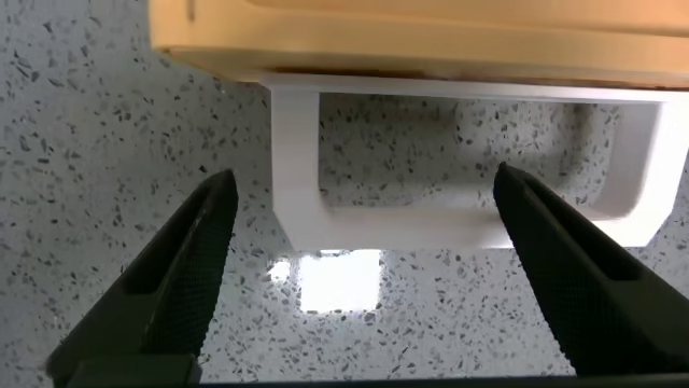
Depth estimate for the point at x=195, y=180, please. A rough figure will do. 0.15 metres.
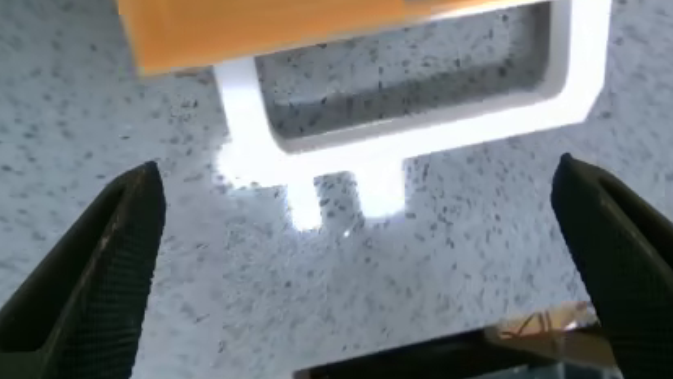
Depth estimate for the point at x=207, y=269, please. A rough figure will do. 0.25 metres.
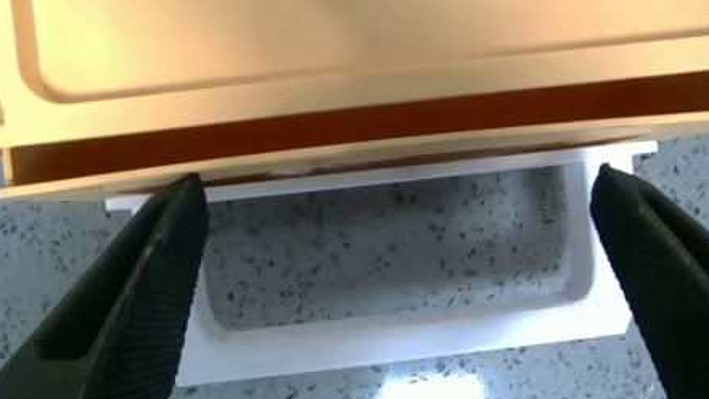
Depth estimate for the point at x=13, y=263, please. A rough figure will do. 0.19 metres.
